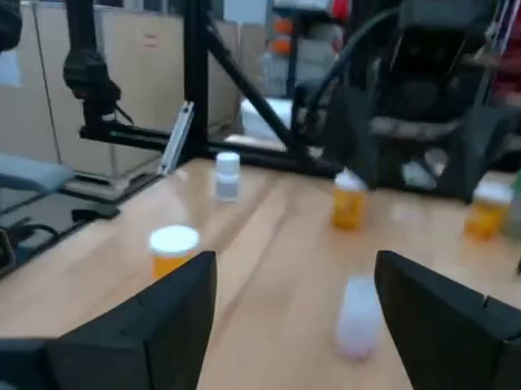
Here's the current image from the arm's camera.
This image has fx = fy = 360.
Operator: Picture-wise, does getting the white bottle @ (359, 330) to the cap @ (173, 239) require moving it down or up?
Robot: Up
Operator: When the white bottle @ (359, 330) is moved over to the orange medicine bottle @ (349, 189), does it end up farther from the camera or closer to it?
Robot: Farther
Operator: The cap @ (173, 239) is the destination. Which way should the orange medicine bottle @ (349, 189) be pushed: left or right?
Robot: Left
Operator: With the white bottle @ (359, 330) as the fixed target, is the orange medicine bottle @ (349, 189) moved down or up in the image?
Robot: Down
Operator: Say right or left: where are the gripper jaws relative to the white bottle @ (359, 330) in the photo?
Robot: Left
